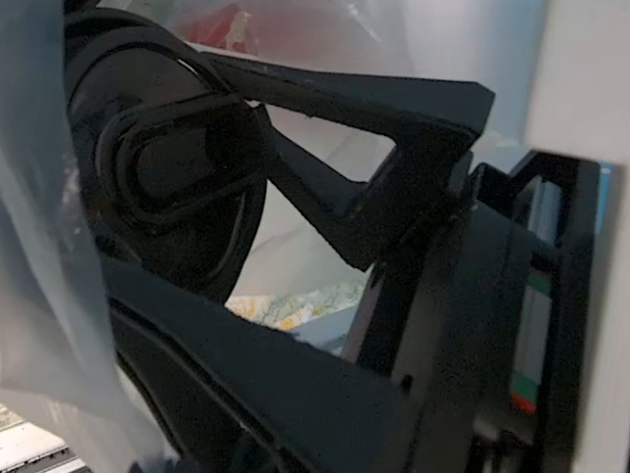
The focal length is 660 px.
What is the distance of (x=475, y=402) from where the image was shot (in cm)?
13.7

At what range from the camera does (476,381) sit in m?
0.139

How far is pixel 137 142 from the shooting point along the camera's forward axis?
6.41 inches

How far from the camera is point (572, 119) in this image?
0.323 feet

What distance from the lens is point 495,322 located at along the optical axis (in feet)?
0.484

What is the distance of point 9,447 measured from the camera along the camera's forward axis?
1.130 feet

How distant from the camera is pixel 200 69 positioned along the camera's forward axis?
0.582ft

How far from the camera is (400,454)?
0.423 ft

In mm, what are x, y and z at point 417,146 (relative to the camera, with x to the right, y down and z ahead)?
(24, -22, 176)

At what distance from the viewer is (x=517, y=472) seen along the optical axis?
0.457 ft
